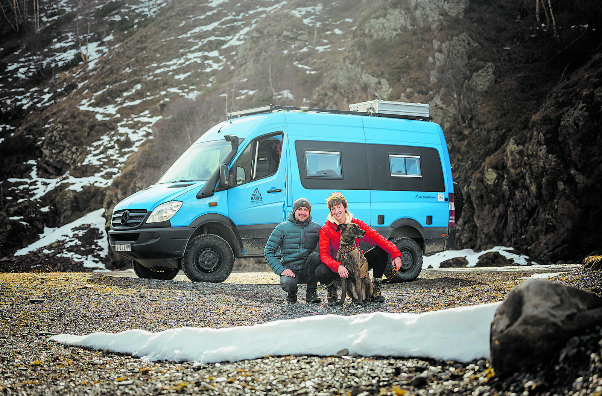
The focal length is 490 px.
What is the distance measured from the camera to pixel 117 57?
5381 centimetres

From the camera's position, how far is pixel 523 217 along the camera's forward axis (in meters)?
18.7

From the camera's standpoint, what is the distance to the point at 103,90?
1889 inches

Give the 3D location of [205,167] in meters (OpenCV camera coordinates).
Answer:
(-1.85, -0.59, 9.48)

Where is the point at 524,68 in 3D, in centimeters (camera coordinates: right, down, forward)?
(1176, -682, 2569)

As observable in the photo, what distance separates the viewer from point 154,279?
922cm

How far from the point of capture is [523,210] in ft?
61.5

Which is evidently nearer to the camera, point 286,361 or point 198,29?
point 286,361

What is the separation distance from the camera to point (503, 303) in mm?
3268

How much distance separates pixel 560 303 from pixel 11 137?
50.1 m

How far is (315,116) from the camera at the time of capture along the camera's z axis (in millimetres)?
9641

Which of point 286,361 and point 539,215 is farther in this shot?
point 539,215

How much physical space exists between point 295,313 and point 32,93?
56.5 m

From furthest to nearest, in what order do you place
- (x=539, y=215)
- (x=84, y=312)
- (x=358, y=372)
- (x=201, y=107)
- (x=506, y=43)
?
(x=201, y=107) > (x=506, y=43) > (x=539, y=215) > (x=84, y=312) > (x=358, y=372)

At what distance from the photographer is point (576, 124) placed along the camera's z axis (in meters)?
17.8

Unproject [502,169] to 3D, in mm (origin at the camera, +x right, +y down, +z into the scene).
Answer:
(8343, -1163, 20266)

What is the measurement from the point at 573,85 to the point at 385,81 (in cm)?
1276

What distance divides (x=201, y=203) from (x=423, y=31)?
2804 cm

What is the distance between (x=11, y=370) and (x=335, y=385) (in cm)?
258

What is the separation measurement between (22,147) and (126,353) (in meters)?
45.4

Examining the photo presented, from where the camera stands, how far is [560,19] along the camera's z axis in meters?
27.4

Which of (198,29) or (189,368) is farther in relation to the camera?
(198,29)

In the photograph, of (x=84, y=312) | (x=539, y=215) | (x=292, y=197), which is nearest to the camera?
(x=84, y=312)
